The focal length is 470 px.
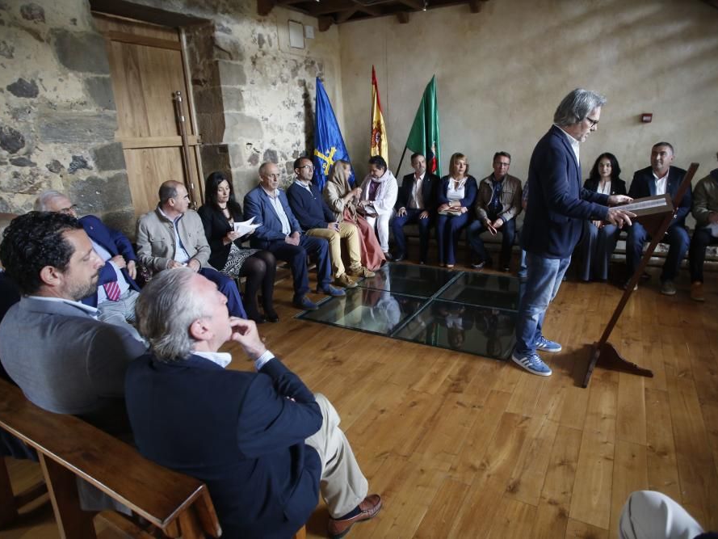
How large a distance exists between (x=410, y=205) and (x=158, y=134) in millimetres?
2488

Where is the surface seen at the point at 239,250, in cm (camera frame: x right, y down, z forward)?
(-92, -15, 361)

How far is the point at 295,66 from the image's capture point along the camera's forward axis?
4854 millimetres

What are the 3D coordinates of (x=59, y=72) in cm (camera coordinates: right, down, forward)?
(-188, -124, 297)

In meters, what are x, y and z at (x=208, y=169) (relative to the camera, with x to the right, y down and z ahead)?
(-1.39, -0.93, 4.37)

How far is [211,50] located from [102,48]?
1.02 meters

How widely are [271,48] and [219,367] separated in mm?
4191

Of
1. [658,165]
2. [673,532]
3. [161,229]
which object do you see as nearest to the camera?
[673,532]

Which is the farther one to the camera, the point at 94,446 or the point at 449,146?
the point at 449,146

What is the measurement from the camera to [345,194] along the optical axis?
4.71 meters

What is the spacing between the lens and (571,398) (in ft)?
7.70

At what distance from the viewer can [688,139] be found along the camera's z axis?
13.7 ft

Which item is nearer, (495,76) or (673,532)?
(673,532)

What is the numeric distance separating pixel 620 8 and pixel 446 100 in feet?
5.79

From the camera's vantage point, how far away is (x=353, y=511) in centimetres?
165

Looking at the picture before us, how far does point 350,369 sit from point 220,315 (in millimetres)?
1665

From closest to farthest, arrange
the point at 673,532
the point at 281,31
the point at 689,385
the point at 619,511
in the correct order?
the point at 673,532 < the point at 619,511 < the point at 689,385 < the point at 281,31

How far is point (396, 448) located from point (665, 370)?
1642 millimetres

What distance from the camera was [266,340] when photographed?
3.17 meters

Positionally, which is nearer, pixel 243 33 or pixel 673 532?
pixel 673 532

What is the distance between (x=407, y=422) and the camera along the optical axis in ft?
7.30

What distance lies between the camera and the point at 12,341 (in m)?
1.35

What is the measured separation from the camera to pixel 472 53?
15.9 ft
